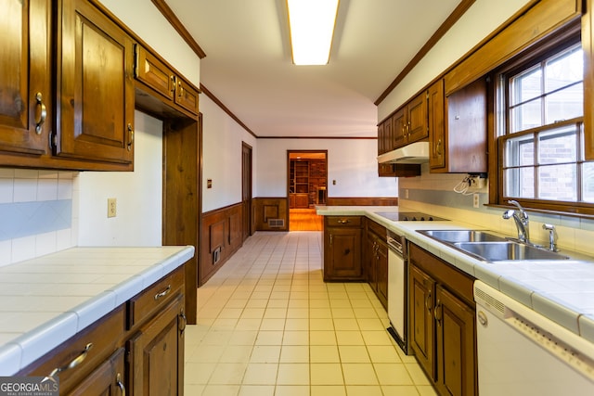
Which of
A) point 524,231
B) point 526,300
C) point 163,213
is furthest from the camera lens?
point 163,213

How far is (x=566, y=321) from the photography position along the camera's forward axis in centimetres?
78

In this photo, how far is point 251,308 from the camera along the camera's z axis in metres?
2.89

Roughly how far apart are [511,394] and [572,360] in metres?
0.33

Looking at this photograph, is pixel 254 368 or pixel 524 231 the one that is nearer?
pixel 524 231

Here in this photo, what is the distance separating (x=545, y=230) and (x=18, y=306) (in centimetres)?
229

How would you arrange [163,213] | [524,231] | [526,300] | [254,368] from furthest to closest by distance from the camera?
1. [163,213]
2. [254,368]
3. [524,231]
4. [526,300]

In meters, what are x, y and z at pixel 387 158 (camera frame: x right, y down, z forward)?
(0.93, -0.41, 3.01)

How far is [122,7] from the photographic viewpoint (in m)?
1.52

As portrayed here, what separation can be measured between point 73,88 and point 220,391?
174 centimetres

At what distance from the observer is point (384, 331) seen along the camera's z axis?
7.97ft

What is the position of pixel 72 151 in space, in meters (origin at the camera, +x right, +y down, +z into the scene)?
(-0.86, -0.18, 1.13)

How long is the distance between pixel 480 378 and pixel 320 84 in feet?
10.4

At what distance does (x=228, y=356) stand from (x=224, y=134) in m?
3.44

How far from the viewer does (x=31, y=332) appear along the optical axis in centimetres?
67

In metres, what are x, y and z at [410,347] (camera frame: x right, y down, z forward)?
(0.80, 1.06, 2.07)

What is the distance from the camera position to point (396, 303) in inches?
88.4

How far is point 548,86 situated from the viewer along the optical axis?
173 centimetres

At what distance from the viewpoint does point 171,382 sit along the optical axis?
1.33 meters

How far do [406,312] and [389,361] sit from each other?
344mm

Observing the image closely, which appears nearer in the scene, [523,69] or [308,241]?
[523,69]

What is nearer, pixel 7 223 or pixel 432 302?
pixel 7 223

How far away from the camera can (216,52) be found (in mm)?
2654
